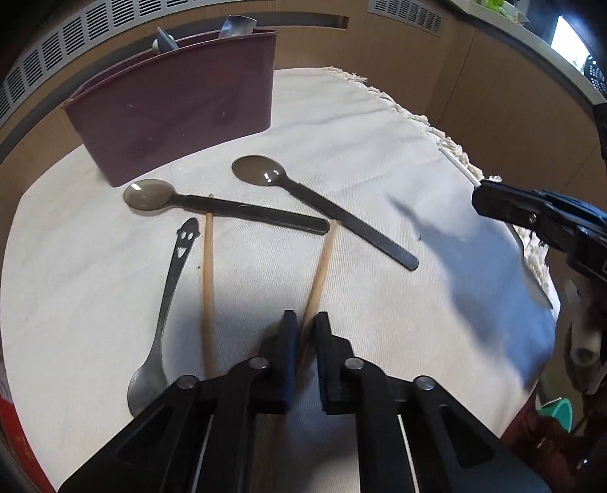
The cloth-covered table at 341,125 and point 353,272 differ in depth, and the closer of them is point 353,272.
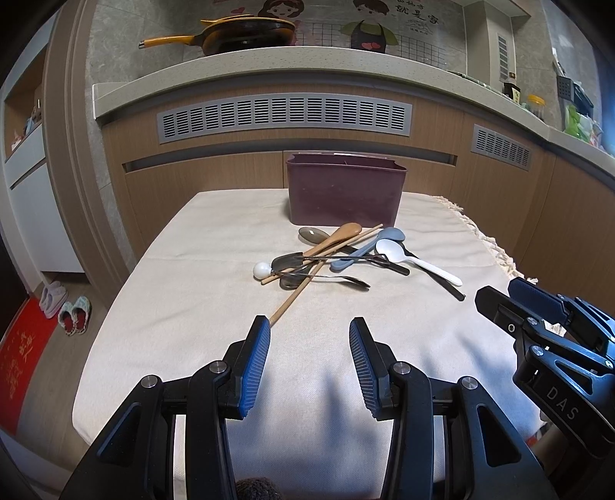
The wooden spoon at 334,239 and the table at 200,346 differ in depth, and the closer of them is the table.
